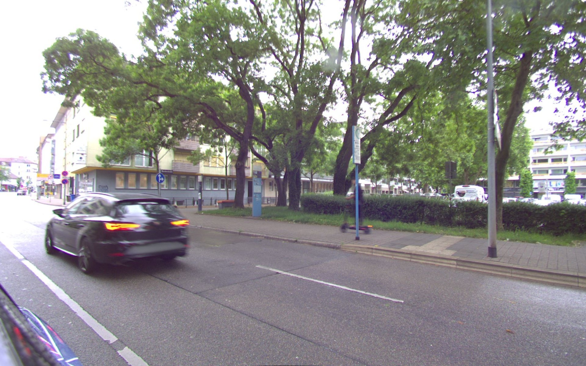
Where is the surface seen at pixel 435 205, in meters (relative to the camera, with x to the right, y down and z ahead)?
(6.29, 0.96, 13.08)

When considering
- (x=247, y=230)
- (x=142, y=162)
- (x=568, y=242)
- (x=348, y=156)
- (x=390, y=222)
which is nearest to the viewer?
(x=568, y=242)

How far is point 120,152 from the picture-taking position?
2468 centimetres

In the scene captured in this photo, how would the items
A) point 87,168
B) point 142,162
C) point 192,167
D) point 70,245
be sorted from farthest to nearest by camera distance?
point 192,167 → point 142,162 → point 87,168 → point 70,245

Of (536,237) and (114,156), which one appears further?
(114,156)

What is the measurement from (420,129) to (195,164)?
2301 cm

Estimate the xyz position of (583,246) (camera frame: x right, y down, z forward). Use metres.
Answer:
(7.69, 1.64, 7.95)

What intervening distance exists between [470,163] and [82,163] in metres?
48.1

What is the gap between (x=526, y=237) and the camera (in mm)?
8968

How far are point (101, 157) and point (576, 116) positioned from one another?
3266 centimetres

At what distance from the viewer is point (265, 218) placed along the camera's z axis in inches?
618

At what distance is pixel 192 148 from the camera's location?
128 feet

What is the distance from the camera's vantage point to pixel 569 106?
40.3 ft

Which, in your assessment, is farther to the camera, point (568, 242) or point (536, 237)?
point (536, 237)

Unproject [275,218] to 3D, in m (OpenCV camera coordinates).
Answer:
(-0.64, 1.81, 15.37)

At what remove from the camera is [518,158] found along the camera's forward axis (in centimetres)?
4886

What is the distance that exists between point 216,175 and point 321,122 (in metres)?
24.8

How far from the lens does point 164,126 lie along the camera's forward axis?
25048mm

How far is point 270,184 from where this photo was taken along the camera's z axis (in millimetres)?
58793

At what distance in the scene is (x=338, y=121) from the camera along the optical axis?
2025 centimetres

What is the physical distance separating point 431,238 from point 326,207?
25.1ft

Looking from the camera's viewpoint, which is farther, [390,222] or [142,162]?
[142,162]

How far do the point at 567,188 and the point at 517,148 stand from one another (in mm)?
36033
